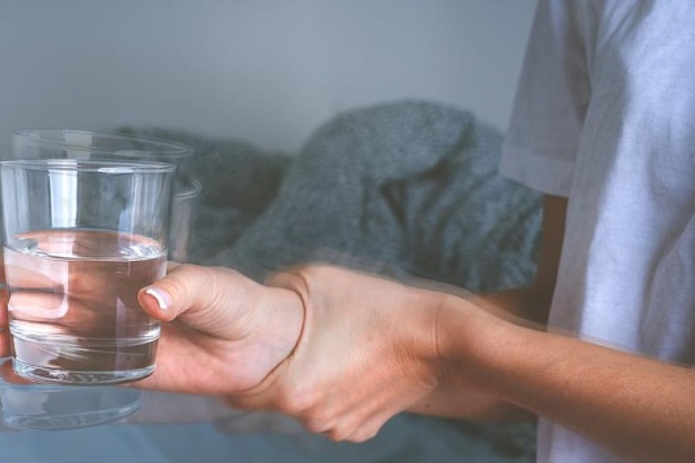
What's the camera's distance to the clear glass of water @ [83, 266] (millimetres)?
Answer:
About 712 millimetres from the camera.
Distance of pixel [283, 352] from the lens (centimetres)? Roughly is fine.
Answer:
Looks like 88 centimetres.
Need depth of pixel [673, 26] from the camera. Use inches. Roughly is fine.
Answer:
Looks like 34 inches.
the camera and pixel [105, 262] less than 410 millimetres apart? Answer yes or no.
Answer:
no
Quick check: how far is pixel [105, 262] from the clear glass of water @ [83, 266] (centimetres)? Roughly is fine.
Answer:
Best guess: 1 centimetre.
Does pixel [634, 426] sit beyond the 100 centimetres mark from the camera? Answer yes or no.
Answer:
no
